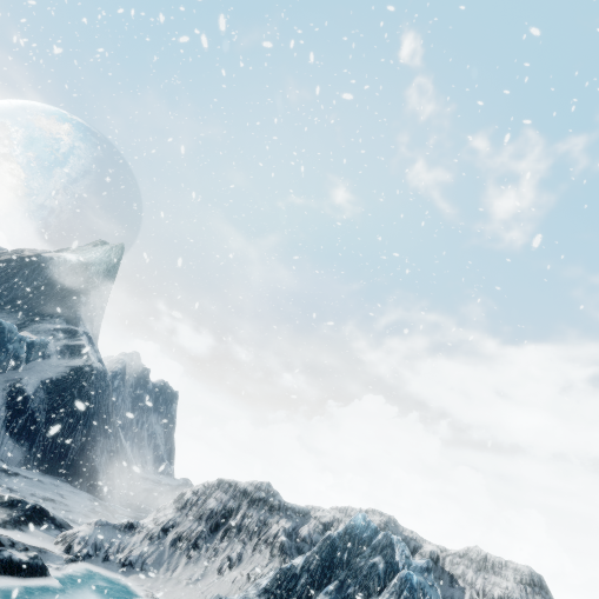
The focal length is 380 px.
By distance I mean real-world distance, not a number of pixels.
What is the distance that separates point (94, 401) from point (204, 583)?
91.3 feet

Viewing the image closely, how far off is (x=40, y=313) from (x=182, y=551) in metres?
43.0

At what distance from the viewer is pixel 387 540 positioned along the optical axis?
1529 cm

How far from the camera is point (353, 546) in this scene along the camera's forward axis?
14.9 meters

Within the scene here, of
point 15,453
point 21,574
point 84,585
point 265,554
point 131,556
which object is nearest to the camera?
point 21,574

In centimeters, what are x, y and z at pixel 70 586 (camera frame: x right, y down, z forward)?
(-730, 918, 1166)

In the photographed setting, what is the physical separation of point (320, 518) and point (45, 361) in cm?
3363

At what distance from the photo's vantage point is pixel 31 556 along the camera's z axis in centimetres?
1106

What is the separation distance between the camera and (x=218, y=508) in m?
18.1

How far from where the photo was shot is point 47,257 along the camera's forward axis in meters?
55.7

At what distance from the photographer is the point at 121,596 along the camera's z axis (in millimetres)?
12535

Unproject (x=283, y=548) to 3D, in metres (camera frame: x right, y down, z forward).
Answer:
(-0.73, 11.29, 16.39)

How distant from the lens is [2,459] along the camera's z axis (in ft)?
89.3

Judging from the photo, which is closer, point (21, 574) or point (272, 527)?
point (21, 574)

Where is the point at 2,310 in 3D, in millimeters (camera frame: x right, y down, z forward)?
(-35418, 1468, 45778)

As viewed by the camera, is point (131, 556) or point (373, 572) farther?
point (131, 556)

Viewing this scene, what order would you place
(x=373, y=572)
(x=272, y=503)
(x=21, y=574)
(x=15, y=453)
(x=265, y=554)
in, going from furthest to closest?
(x=15, y=453), (x=272, y=503), (x=265, y=554), (x=373, y=572), (x=21, y=574)

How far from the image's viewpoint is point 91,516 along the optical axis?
22.8 metres

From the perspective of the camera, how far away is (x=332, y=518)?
19303mm

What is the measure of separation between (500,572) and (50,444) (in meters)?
33.7

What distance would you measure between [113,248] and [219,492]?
5855cm

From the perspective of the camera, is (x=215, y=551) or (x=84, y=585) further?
(x=215, y=551)

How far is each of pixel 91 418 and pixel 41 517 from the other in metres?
21.8
